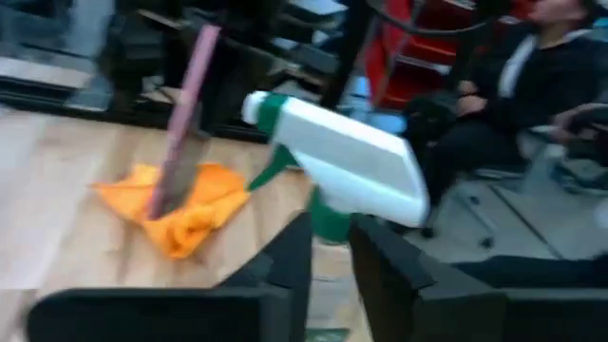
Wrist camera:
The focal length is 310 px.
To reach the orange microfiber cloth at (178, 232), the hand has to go left.
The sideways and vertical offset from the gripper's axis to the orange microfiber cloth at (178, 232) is 160 mm to the left and 129 mm down.
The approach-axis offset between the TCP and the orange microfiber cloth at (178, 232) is 214 mm.
